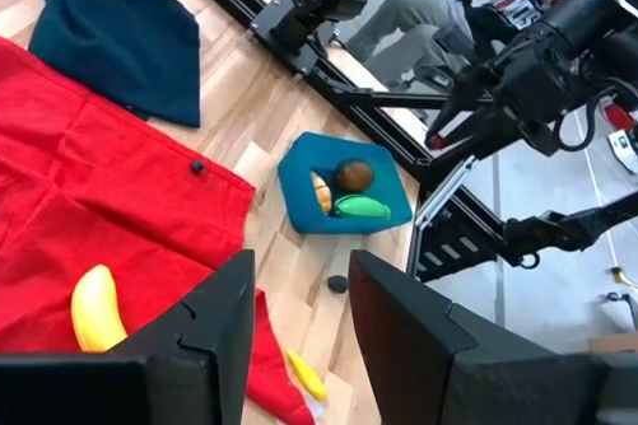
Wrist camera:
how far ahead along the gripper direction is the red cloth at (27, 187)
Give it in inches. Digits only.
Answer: 10.1
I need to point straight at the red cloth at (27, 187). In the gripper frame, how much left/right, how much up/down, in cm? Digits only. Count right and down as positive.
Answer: (-23.3, 6.2)
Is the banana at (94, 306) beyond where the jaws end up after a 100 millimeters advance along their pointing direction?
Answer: Yep.
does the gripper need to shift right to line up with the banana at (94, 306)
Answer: Nope.
